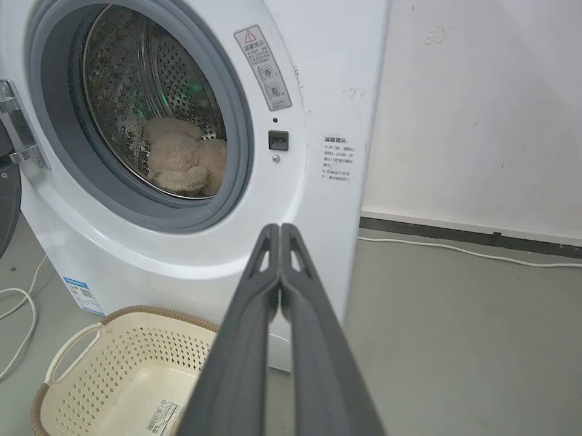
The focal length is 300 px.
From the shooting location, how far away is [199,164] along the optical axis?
1.995 ft

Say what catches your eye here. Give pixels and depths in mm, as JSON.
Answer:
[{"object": "plush", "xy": [183, 158], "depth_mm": 594}]

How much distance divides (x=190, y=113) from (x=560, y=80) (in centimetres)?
82.4

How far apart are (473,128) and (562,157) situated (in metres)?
0.22

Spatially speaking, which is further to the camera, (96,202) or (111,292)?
(111,292)

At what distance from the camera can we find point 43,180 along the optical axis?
47.5cm

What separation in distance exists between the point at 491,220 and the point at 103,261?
966mm

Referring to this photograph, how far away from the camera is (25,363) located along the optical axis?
601 mm

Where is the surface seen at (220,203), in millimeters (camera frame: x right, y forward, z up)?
(-97, 399, 20)

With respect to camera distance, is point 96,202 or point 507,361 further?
point 507,361

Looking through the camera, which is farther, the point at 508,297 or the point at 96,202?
the point at 508,297

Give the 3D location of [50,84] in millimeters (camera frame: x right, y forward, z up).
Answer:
(-340, 387, 189)

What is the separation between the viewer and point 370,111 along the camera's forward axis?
273 mm

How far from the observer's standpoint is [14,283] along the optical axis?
793mm

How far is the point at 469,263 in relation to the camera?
853 mm

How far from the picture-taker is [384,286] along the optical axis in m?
0.79

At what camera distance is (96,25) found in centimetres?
38.8

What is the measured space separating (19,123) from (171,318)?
40.0 cm
